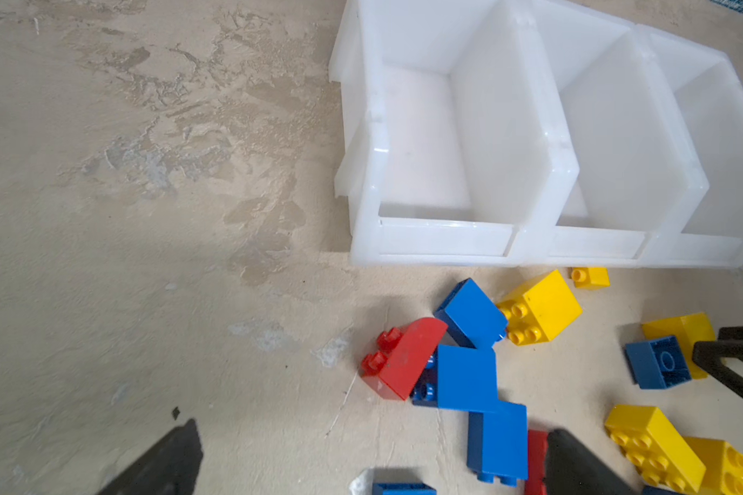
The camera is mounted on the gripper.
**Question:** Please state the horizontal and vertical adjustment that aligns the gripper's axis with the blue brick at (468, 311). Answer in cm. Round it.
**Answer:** right by 6 cm and down by 6 cm

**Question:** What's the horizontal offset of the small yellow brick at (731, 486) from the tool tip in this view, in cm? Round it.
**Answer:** right by 23 cm

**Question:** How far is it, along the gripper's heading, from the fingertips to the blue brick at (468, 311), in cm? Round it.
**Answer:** roughly 13 cm

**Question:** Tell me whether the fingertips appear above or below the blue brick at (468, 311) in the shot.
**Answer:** below

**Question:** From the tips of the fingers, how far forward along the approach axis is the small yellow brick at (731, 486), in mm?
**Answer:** roughly 77 mm

